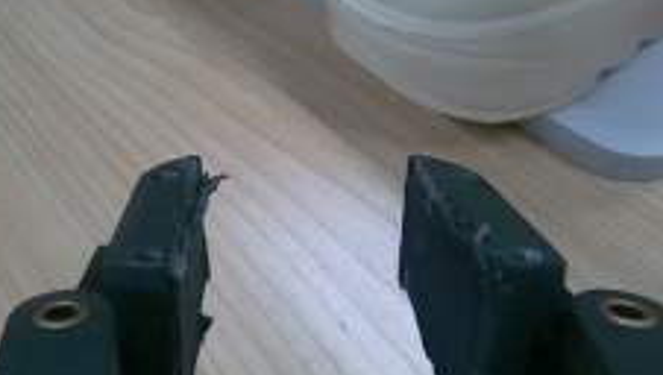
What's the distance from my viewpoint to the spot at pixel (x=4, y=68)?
It's roughly 25.3 cm from the lens.
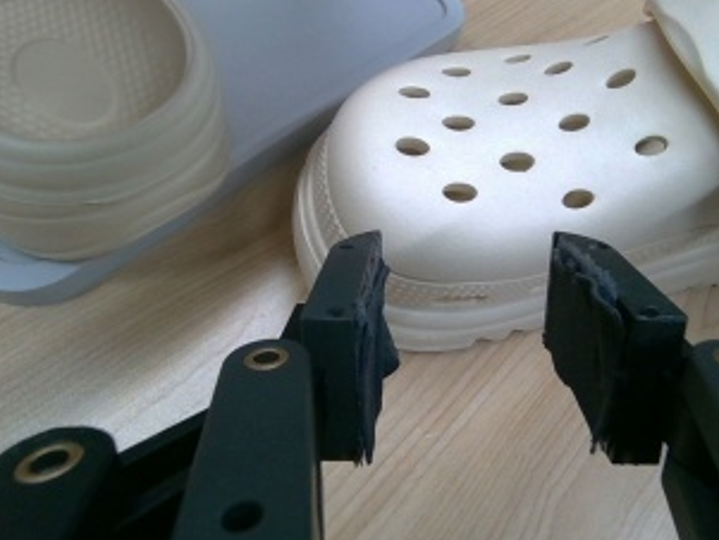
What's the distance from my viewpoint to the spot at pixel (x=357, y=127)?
It's roughly 15.3 cm from the lens.
